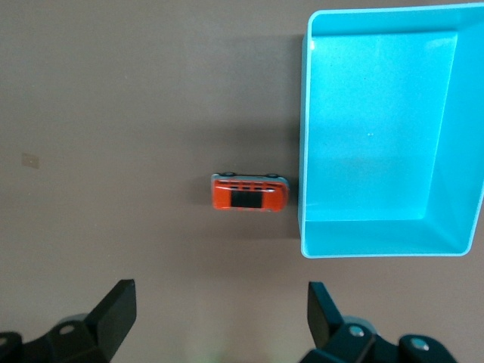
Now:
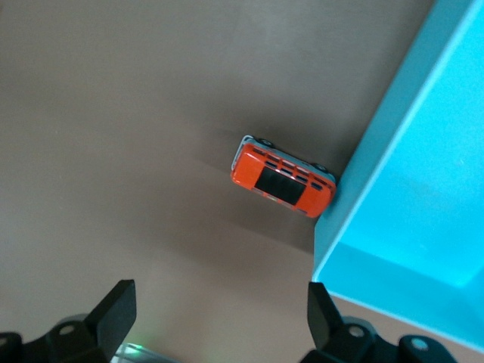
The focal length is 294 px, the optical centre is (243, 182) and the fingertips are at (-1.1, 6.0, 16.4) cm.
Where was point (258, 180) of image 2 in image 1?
[231, 201]
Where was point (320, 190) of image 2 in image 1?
[273, 191]
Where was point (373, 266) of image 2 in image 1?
[344, 229]
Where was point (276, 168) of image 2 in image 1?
[238, 188]
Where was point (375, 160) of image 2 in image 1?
[303, 156]
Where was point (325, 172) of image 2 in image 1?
[275, 177]
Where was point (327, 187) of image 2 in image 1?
[278, 187]
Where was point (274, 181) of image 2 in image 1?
[241, 197]
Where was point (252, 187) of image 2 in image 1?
[229, 207]
